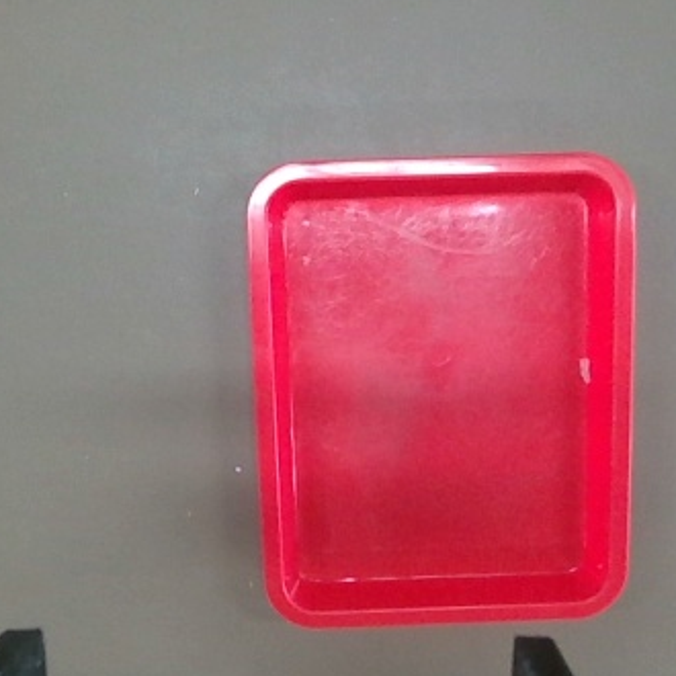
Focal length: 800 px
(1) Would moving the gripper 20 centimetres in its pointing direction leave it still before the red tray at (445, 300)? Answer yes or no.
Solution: yes
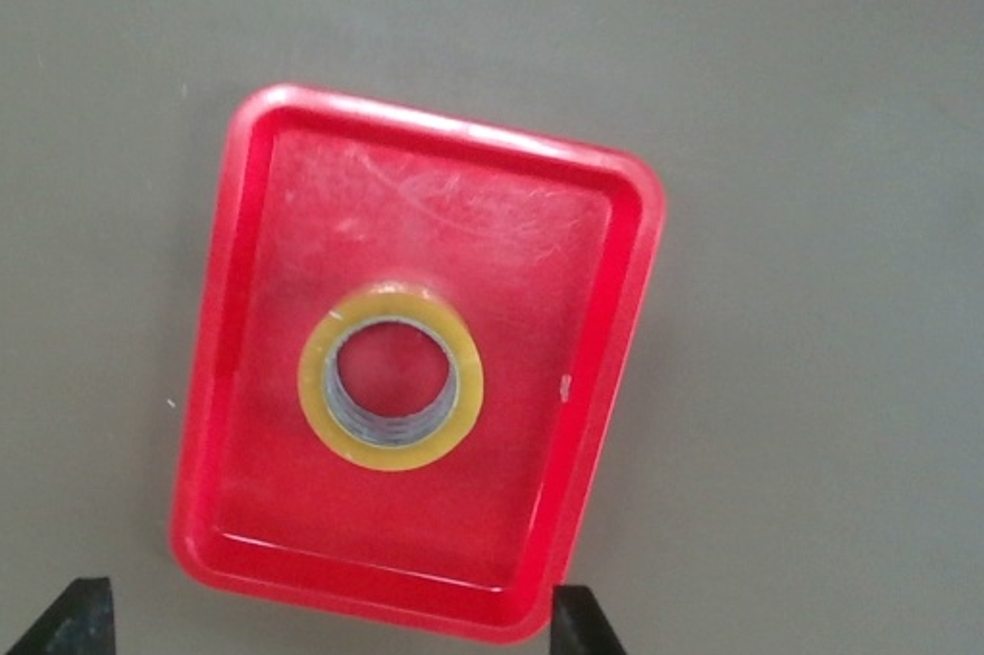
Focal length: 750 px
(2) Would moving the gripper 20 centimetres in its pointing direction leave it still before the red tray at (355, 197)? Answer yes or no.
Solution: yes
